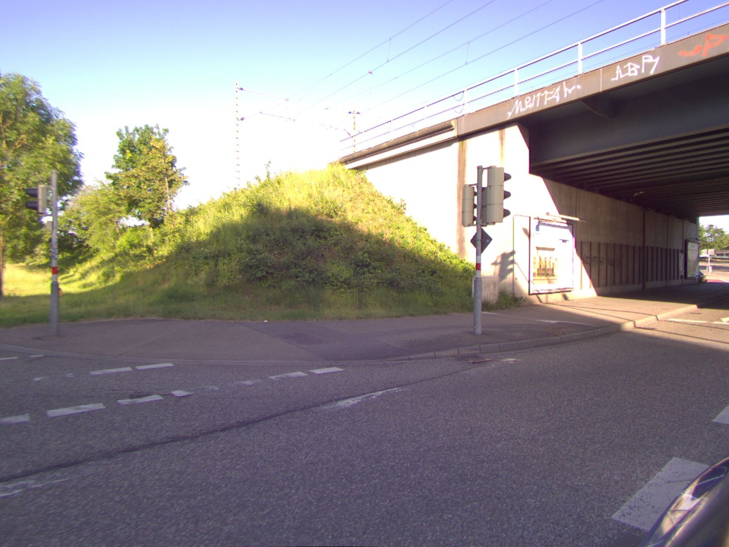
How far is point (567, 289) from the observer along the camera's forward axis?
1890 centimetres

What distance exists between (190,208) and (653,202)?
29.4 m

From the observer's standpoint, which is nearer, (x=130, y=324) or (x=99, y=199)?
(x=130, y=324)

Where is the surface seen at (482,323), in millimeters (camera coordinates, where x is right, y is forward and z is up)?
(2819, 11198, -1169)

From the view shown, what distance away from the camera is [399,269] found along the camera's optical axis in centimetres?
1546

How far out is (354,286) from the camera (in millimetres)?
13654

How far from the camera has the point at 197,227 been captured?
922 inches

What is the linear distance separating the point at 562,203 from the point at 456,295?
711 centimetres

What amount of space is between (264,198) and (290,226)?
3.11m

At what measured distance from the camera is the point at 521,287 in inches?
636

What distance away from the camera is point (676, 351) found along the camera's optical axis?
8828mm

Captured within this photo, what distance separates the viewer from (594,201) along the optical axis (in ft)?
68.6

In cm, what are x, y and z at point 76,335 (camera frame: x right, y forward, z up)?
(-621, 933, -129)

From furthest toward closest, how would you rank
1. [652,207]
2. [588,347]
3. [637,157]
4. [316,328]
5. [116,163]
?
[116,163] → [652,207] → [637,157] → [316,328] → [588,347]

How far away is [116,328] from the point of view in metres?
10.1

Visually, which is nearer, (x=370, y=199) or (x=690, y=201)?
(x=370, y=199)

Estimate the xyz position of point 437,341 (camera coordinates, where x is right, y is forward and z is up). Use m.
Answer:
(1.40, 8.92, -1.26)

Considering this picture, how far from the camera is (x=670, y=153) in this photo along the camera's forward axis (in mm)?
16762

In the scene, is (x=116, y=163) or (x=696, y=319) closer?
(x=696, y=319)

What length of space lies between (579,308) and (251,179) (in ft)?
50.5

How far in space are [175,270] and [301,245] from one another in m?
4.90

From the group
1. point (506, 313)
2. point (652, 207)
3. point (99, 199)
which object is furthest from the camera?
point (99, 199)

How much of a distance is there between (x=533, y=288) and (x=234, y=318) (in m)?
10.6
